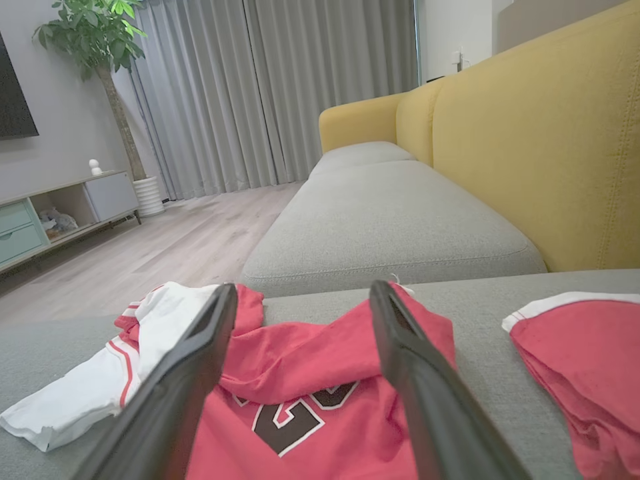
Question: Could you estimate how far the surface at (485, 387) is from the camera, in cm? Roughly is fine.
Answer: The camera sees the surface at (485, 387) at a depth of 23 centimeters.

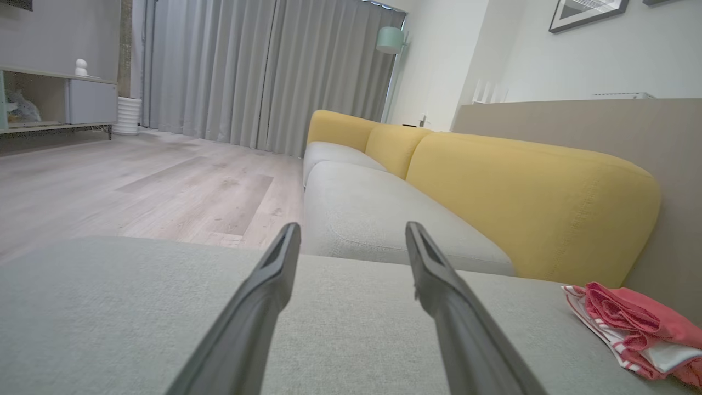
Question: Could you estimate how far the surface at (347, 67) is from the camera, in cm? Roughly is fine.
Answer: The camera sees the surface at (347, 67) at a depth of 338 centimeters.

